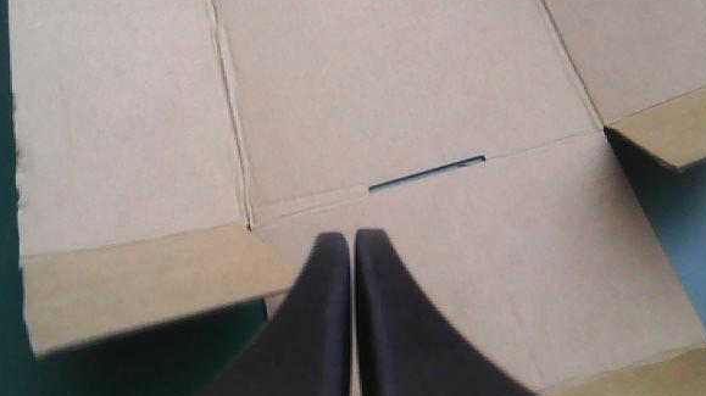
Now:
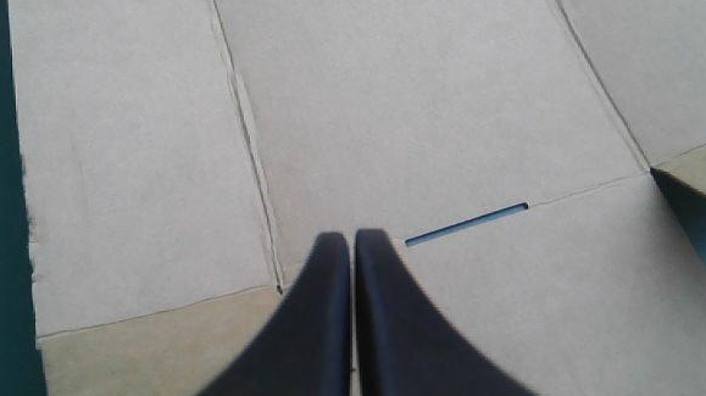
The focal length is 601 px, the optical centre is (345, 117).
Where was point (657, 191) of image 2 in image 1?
[609, 148]
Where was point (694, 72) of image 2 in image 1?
[652, 37]
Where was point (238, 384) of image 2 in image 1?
on the gripper
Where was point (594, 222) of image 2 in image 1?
[548, 175]
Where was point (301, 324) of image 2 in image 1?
on the gripper
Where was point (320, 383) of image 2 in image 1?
on the gripper
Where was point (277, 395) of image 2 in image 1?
on the gripper
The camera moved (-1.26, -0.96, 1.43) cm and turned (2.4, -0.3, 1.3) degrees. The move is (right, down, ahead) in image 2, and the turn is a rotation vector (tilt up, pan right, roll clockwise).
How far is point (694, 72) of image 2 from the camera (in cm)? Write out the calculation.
Match in image 1: (652, 37)
Lens distortion: small
Corrected for the turn = (652, 37) rotated by (-2.4, 0.3, -1.3) degrees = (653, 55)
Disparity in x = 653 − 694 = -41 px
Pixels from centre = 653 − 345 = 308 px
Depth = (focal length × move right − pixels from centre × move ahead) / disparity = (601 × (-1.26) − 308 × 1.43) / (-41) = (-757.26 − 440.44) / (-41) = -1197.7 / (-41) = 29.2 cm
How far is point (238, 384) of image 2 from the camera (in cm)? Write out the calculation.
Match in image 1: it moves with the camera, so can't triangulate
Depth ≈ 6.9 cm
